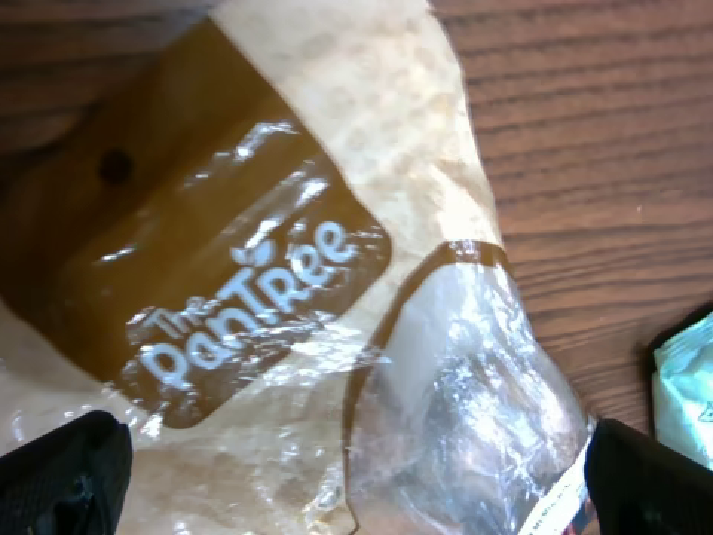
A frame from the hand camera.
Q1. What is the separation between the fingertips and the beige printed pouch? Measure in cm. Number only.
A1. 4.7

